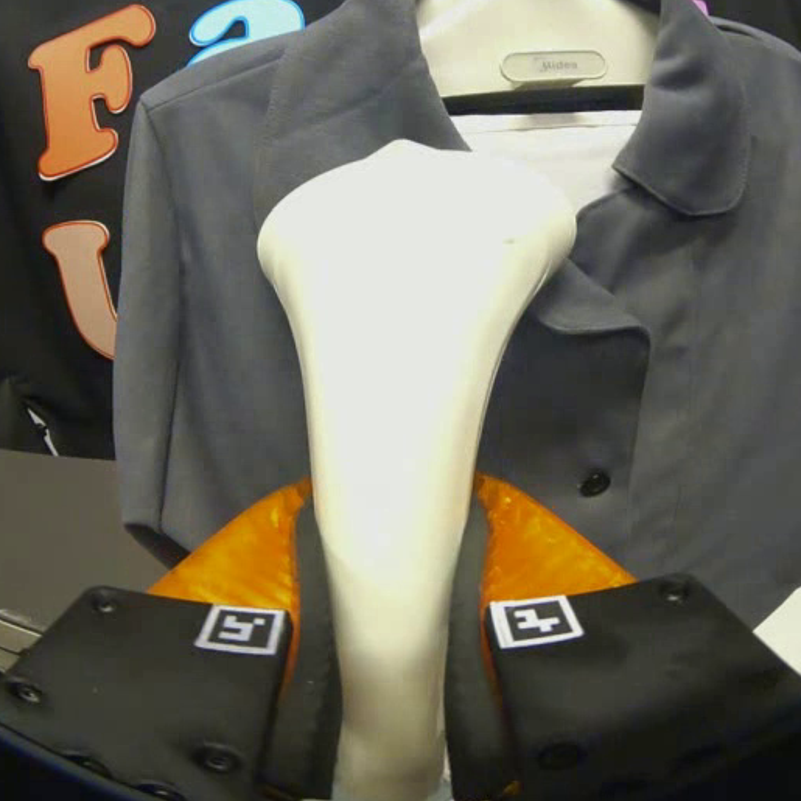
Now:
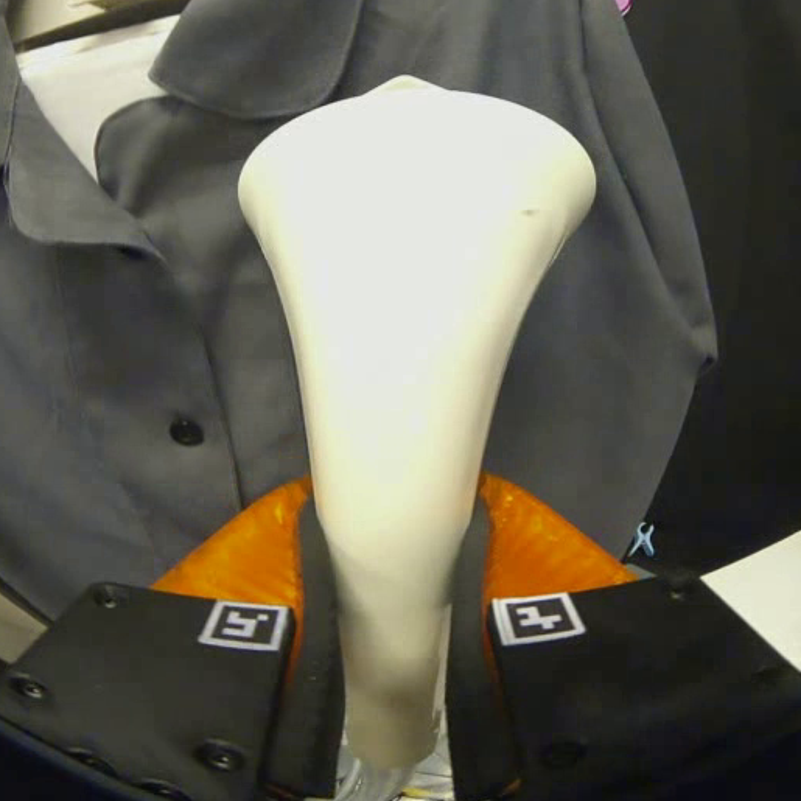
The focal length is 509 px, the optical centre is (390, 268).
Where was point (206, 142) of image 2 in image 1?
[662, 233]
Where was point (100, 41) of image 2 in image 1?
[531, 123]
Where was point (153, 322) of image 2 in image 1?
[619, 388]
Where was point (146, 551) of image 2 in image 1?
hidden
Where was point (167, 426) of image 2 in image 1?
[591, 482]
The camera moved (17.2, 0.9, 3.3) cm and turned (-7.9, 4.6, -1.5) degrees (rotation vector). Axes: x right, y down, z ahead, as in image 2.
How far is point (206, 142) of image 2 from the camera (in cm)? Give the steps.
Same point in image 1: (662, 233)
Lens distortion: too large to triangulate
Estimated depth ≈ 17.1 cm
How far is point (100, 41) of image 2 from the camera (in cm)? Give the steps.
Same point in image 1: (531, 123)
Lens distortion: too large to triangulate
Estimated depth ≈ 17.0 cm
